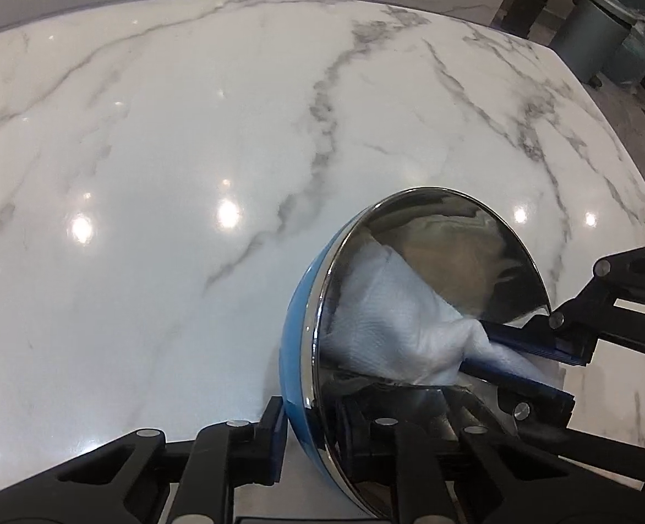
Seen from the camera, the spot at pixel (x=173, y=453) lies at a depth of 86mm.
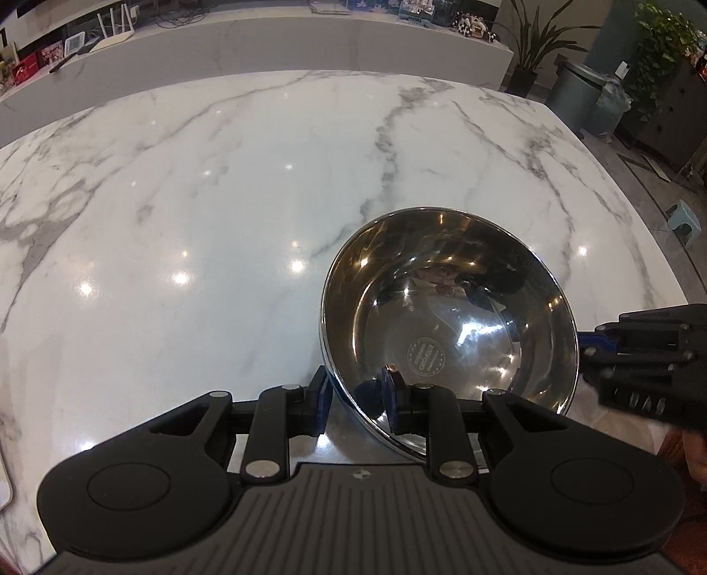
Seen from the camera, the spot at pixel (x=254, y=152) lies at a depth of 282mm.
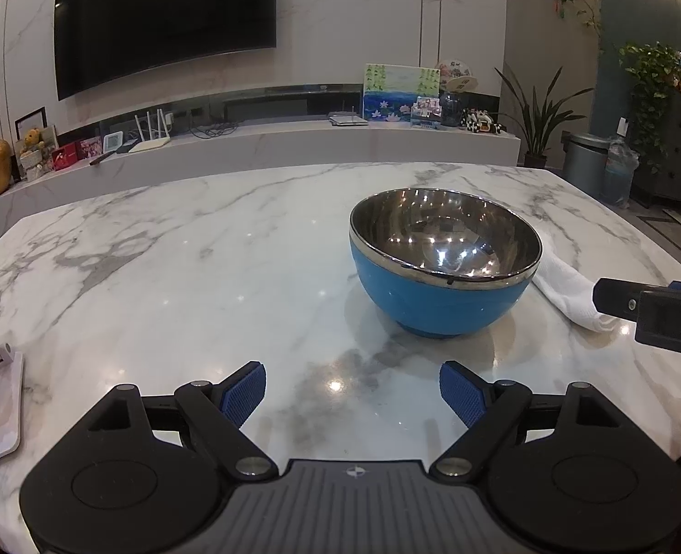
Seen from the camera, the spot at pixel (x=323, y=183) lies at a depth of 489mm.
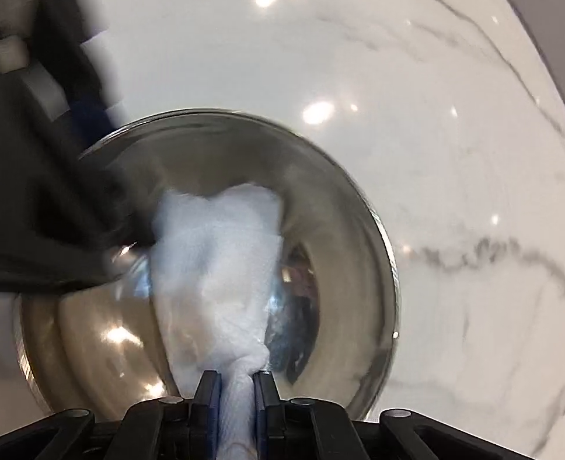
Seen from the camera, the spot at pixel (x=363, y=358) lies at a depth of 132mm.
